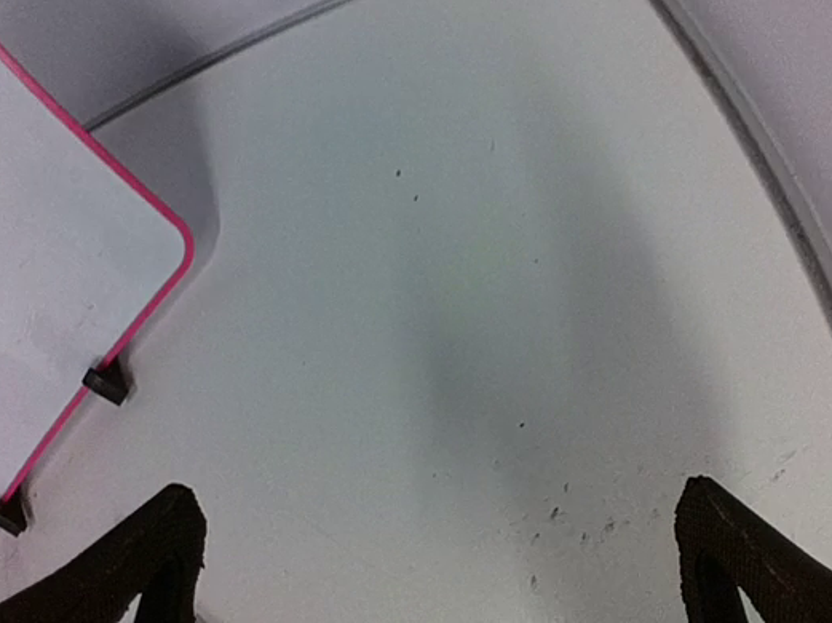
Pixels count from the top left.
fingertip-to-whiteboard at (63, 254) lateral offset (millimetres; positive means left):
+227
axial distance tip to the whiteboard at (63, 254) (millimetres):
184
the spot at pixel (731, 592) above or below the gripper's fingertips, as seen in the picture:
below
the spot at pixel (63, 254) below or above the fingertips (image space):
above
